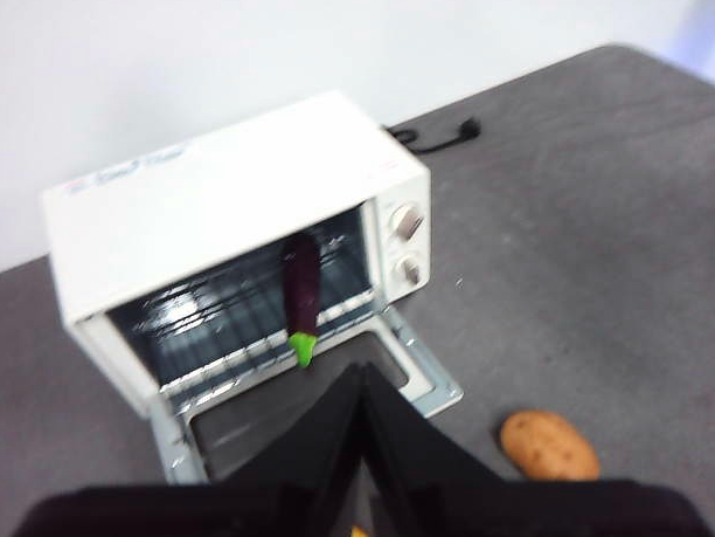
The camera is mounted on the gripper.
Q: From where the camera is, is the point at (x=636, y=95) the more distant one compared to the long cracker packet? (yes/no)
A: not in view
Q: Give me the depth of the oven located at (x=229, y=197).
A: 528 mm
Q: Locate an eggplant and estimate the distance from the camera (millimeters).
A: (x=302, y=286), 567 mm
